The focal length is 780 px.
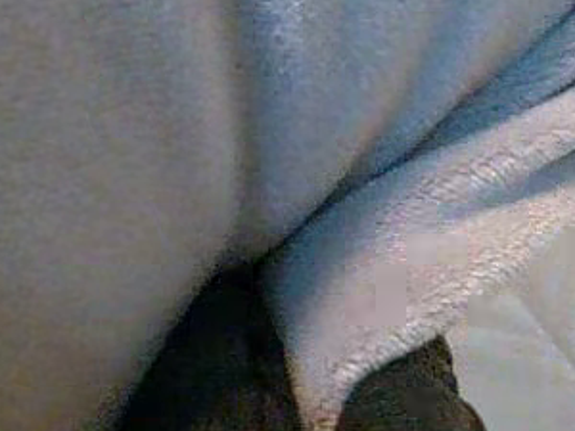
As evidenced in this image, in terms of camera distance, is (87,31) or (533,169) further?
(533,169)

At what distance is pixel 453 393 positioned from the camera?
0.070m

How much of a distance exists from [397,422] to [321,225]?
0.074 feet

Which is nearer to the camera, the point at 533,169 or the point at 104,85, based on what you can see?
the point at 104,85

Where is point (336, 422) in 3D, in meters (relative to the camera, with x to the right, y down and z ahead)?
(0.004, 0.018, 0.068)

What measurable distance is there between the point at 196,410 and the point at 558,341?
0.631 ft

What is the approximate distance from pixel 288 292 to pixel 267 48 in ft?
0.082

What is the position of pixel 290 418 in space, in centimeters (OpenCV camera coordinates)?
(0.0, 1.8, 6.8)

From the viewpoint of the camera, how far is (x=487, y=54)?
0.247 feet

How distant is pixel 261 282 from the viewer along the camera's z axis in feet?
0.266

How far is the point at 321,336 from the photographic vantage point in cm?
7.2

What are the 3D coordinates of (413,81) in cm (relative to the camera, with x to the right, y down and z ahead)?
(1.2, -1.2, 7.4)

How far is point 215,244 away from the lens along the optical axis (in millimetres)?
73

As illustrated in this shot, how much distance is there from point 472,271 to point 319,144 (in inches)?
0.73

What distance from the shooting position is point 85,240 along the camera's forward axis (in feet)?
0.196

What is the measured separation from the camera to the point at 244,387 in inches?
2.57

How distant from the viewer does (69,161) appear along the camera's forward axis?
5.7cm

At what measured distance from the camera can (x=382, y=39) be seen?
6.9cm
